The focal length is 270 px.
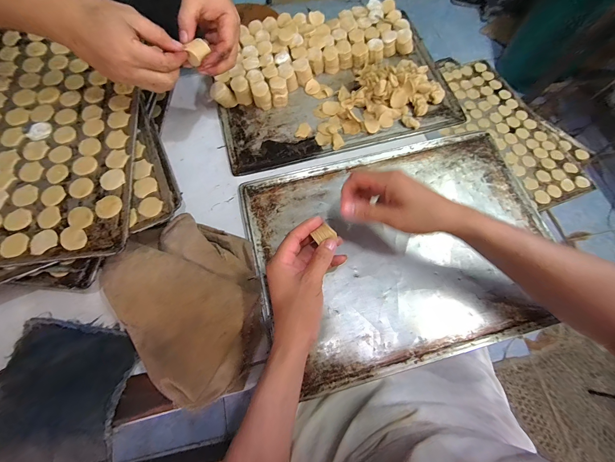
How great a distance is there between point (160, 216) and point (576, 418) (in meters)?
1.572

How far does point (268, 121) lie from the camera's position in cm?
51.1

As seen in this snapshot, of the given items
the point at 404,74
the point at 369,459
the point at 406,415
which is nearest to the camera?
the point at 369,459

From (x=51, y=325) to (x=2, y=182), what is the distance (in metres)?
0.215

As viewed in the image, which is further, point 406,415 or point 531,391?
point 531,391

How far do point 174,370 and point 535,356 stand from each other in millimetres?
1361

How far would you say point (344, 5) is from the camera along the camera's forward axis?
1842mm

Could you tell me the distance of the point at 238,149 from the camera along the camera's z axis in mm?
484

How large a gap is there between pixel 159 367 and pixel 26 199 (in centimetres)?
29.9

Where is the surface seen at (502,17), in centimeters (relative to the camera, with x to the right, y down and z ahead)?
(122.9, -134.7, 167.3)

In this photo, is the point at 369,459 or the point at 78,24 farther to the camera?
the point at 369,459

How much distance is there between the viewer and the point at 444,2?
185.5cm

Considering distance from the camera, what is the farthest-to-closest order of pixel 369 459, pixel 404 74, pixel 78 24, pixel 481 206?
pixel 404 74
pixel 481 206
pixel 369 459
pixel 78 24

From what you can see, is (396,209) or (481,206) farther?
(481,206)

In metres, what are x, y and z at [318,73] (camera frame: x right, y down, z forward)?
(0.023, -0.326, 0.549)

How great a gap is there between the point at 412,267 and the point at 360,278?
0.085 metres

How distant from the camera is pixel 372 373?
35.4 cm

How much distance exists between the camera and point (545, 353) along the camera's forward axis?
1087mm

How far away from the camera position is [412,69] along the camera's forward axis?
20.05 inches

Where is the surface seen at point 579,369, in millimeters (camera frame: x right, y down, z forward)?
(1084, 553, 1072)

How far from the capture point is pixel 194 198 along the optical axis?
0.454 metres

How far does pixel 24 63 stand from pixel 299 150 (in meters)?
0.487

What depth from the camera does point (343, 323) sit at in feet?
1.253
